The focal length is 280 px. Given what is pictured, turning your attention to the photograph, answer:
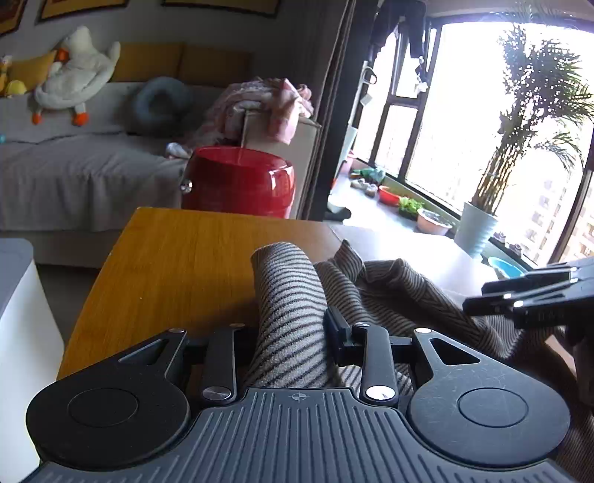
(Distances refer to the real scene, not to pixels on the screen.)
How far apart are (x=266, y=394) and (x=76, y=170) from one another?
96.8cm

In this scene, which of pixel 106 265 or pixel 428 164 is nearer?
pixel 106 265

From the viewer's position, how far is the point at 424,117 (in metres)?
2.632

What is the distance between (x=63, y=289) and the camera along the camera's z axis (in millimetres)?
742

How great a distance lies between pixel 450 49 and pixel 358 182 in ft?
6.391

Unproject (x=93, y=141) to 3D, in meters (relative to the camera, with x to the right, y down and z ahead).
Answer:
(-0.863, -0.442, 0.876)

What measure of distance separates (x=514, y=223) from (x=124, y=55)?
9.484ft

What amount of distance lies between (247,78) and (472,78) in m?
2.178

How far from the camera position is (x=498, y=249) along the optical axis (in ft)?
5.777

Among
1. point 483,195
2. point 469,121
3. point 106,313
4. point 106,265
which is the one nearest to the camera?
point 106,313

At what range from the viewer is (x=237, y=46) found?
1278 millimetres

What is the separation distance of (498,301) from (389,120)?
3.617 meters

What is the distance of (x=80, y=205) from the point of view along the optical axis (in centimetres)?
68.6

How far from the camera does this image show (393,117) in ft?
10.273

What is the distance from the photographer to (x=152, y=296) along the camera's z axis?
202 mm

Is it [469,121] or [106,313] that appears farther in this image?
[469,121]

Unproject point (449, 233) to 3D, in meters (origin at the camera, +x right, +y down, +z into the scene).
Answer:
(1.307, -0.108, 2.150)

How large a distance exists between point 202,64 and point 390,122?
8.813ft

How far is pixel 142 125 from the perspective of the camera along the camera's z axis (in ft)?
3.480

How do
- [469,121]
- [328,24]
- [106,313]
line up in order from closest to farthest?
[106,313], [328,24], [469,121]

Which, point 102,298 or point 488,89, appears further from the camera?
point 488,89

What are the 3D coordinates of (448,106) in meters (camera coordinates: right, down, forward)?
(1.556, -1.443, 2.291)

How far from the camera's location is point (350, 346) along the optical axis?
100mm
